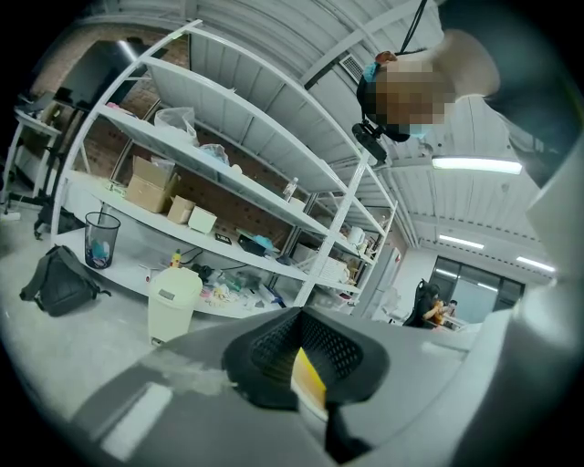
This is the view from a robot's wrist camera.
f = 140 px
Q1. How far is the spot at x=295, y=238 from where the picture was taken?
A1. Judging by eye, the spot at x=295, y=238 is 161.9 centimetres from the camera.

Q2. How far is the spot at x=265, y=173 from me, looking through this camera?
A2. The distance from the camera to the spot at x=265, y=173 comes out to 136.9 centimetres.

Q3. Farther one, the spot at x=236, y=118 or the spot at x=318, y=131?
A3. Comparing the spot at x=236, y=118 with the spot at x=318, y=131, the object at greater depth is the spot at x=318, y=131.

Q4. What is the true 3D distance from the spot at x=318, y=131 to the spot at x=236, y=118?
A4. The 3D distance between the spot at x=318, y=131 and the spot at x=236, y=118 comes to 74.3 centimetres.

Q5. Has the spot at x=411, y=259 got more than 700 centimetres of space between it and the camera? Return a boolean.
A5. False

